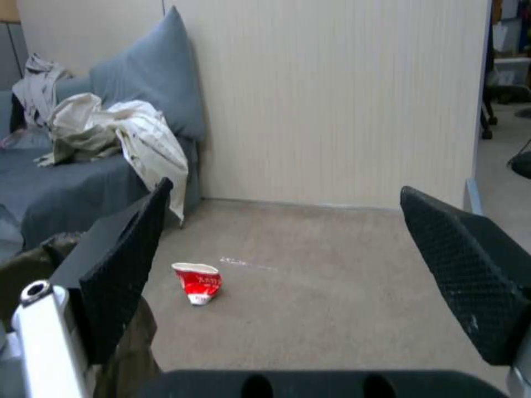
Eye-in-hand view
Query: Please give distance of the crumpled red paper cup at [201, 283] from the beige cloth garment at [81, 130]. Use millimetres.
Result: 948
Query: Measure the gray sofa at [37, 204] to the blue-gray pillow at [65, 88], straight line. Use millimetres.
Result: 1022
